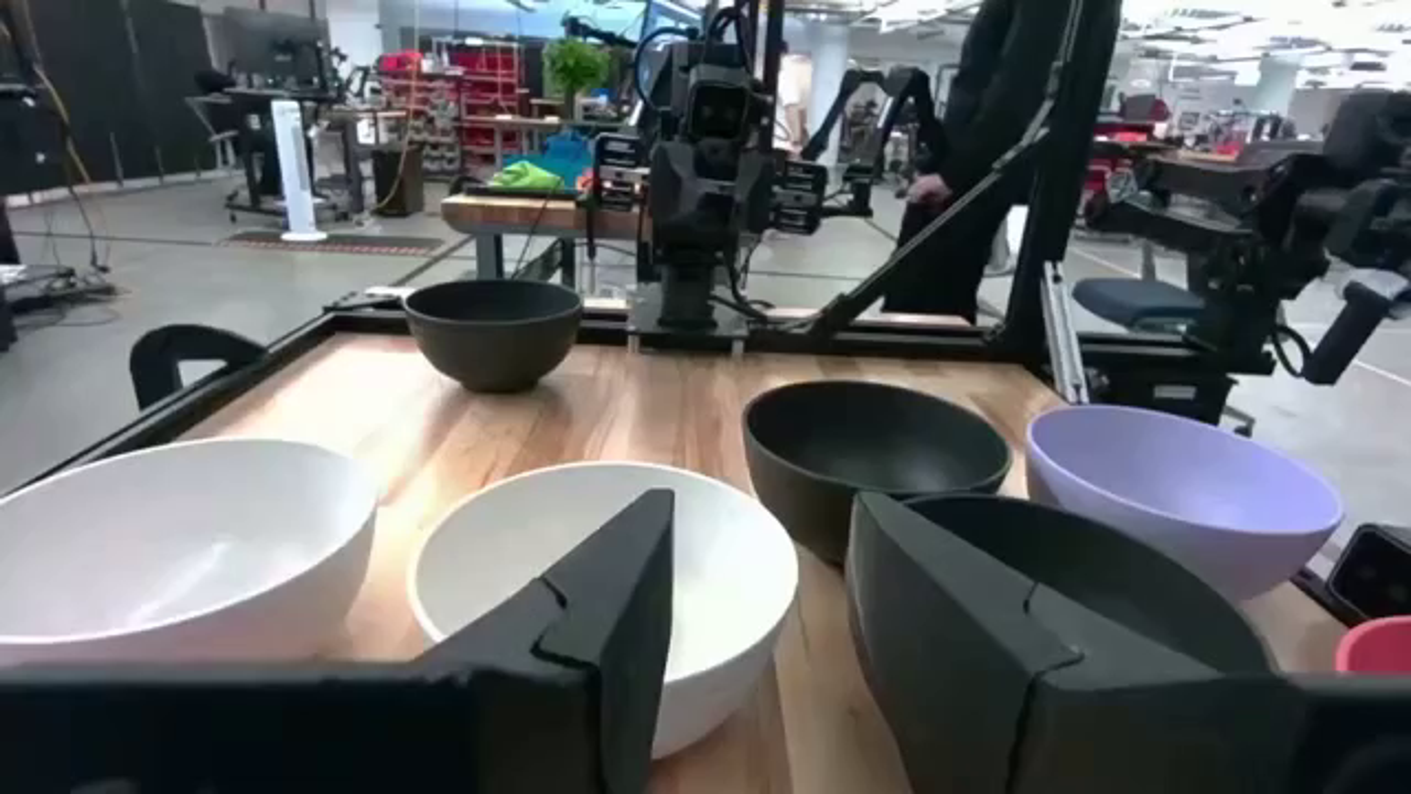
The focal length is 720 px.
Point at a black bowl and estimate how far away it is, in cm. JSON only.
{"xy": [492, 327], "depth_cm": 56.1}
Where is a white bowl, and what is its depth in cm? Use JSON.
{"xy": [532, 517], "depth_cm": 33.4}
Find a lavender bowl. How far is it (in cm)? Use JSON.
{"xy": [1143, 470], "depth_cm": 45.1}
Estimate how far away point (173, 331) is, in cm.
58.3
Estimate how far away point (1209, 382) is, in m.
0.794
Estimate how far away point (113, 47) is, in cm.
474.2
